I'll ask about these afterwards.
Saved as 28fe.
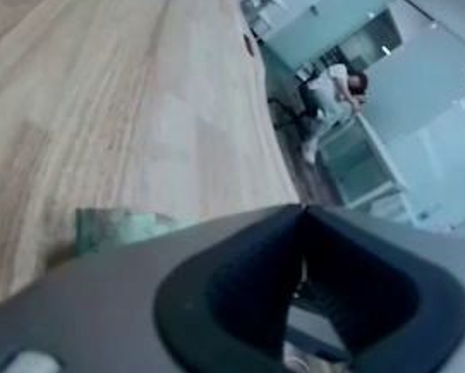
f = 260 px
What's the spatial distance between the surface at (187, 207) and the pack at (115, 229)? The segment joining the surface at (187, 207) and the pack at (115, 229) has a length of 12.6 cm.
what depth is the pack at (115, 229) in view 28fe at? The picture puts the pack at (115, 229) in view 28fe at a depth of 16.3 cm.
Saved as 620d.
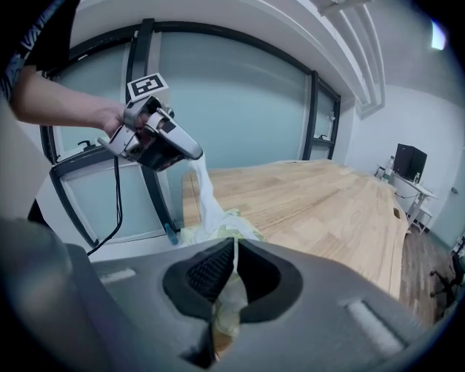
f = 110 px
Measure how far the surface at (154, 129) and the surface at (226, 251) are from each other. A string stretched from the surface at (154, 129) to the surface at (226, 251) would measure 19.8 cm.
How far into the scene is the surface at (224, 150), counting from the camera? As far as I can tell, the surface at (224, 150) is 94.2 cm from the camera.
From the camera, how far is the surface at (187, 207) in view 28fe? From where the picture was taken, the surface at (187, 207) in view 28fe is about 28.6 cm away.
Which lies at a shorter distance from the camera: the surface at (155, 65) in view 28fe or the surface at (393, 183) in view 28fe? Between the surface at (155, 65) in view 28fe and the surface at (393, 183) in view 28fe, the one that comes first in depth is the surface at (155, 65) in view 28fe.
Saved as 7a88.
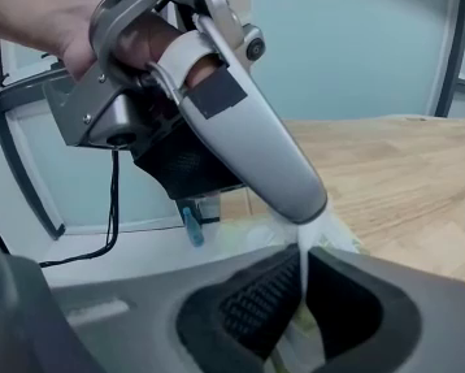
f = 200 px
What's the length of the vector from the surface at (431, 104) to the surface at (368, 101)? The surface at (431, 104) and the surface at (368, 101) sit about 65.5 cm from each other.
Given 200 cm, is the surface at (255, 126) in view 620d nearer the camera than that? Yes
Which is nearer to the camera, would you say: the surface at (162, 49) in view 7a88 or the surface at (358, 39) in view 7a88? Looking at the surface at (162, 49) in view 7a88 and the surface at (358, 39) in view 7a88, the camera sits closer to the surface at (162, 49) in view 7a88.
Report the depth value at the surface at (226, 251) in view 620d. The surface at (226, 251) in view 620d appears at a camera distance of 9.1 cm.
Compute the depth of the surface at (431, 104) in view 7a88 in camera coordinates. The surface at (431, 104) in view 7a88 is at a depth of 83.7 cm.
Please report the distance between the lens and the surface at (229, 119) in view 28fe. The depth of the surface at (229, 119) in view 28fe is 42.4 cm.
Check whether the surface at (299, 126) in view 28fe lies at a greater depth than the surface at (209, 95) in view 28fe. Yes
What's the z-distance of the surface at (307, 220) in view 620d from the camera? From where the picture was taken, the surface at (307, 220) in view 620d is about 23.8 cm away.
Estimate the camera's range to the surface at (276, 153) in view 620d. Looking through the camera, the surface at (276, 153) in view 620d is about 120.6 cm away.
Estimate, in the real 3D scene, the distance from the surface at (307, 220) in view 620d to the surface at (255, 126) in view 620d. Measured in 3D, the distance from the surface at (307, 220) in view 620d to the surface at (255, 126) in view 620d is 96.2 cm.
